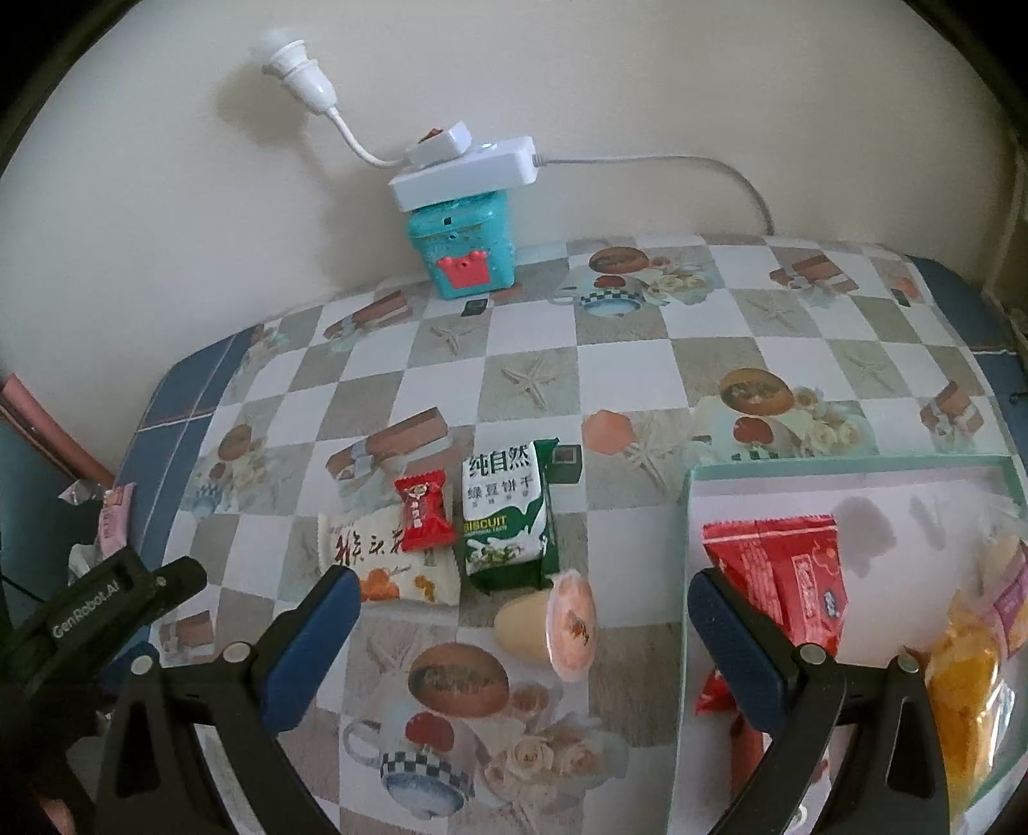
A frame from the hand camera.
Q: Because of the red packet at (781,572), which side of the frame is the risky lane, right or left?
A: Right.
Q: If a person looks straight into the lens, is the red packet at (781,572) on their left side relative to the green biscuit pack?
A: Yes.
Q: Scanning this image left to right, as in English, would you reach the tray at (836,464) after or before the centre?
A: After.
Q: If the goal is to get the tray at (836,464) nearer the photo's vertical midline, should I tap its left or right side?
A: Right.
